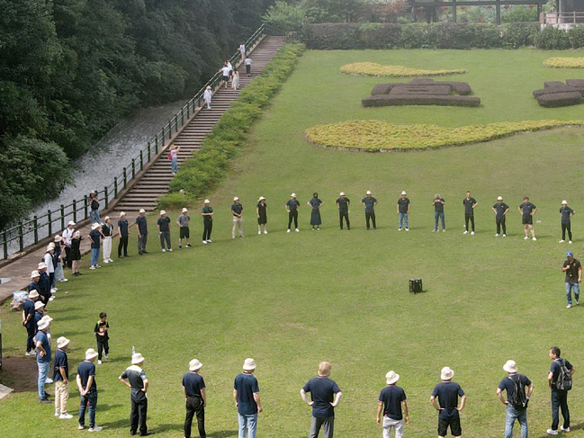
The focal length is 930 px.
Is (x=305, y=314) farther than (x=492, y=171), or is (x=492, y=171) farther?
(x=492, y=171)

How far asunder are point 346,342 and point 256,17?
6018cm

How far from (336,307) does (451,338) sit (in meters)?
3.79

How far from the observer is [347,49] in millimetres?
63613

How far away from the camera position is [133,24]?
2471 inches

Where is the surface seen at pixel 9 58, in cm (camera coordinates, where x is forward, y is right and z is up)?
(4386, -1274, 731)

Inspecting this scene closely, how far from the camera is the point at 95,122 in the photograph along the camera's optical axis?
5415cm

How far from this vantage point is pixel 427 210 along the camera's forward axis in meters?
33.4

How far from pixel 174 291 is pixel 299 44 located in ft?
140

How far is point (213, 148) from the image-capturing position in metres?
41.8

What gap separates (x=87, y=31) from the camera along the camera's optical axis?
53.0 m

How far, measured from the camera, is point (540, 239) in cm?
2812

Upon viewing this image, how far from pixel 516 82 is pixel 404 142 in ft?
40.9

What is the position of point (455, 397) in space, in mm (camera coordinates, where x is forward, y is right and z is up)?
(12842, 2295, -2515)

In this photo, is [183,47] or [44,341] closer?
[44,341]

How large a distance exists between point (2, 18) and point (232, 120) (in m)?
11.1

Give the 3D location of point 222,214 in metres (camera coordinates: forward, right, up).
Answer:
(34.97, -2.54, 0.16)

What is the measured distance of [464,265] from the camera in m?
25.3

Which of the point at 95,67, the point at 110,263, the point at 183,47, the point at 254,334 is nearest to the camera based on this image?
the point at 254,334

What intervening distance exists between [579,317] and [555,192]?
15.0 meters

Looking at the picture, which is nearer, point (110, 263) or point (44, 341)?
point (44, 341)

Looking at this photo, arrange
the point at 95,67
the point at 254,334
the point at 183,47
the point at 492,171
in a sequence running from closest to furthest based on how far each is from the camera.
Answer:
the point at 254,334
the point at 492,171
the point at 95,67
the point at 183,47

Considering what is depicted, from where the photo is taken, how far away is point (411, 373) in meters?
16.7
